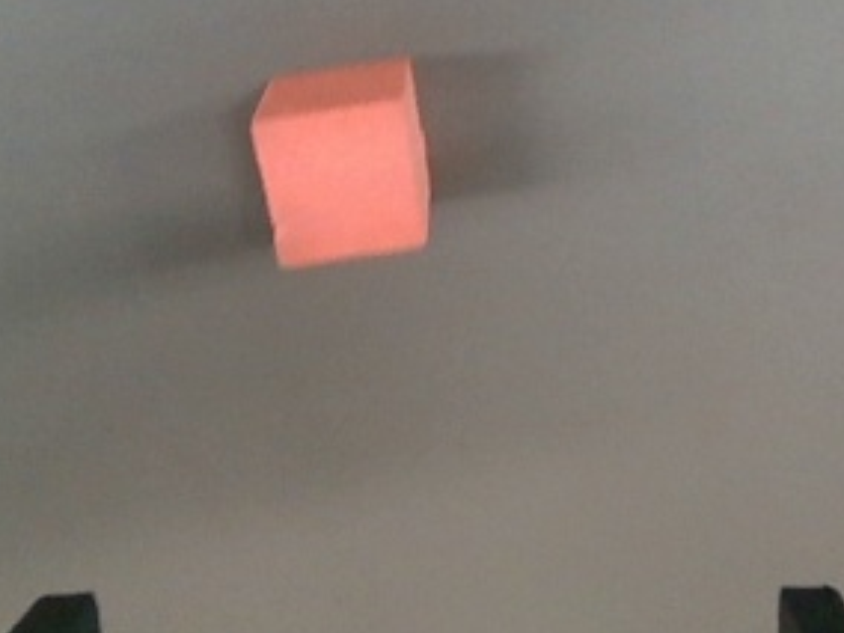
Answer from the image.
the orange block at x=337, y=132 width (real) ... 6.2 centimetres.
